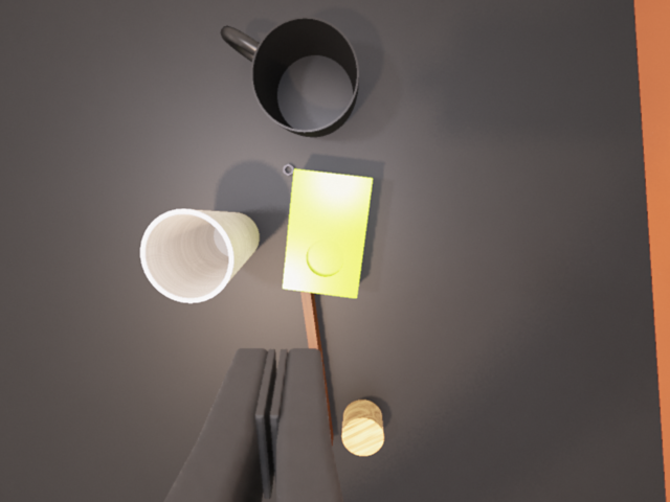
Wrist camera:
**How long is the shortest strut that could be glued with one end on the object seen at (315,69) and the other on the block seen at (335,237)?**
1 in

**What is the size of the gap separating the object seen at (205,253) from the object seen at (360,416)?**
7 in

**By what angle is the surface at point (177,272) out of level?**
85°

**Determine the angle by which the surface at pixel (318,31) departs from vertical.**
1°

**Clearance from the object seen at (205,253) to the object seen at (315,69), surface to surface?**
3 in

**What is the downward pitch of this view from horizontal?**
79°

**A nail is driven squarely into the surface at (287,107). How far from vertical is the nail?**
0°

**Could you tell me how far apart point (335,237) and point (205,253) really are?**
5 in

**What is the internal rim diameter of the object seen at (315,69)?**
3 in

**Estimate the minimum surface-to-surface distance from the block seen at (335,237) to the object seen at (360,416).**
5 in

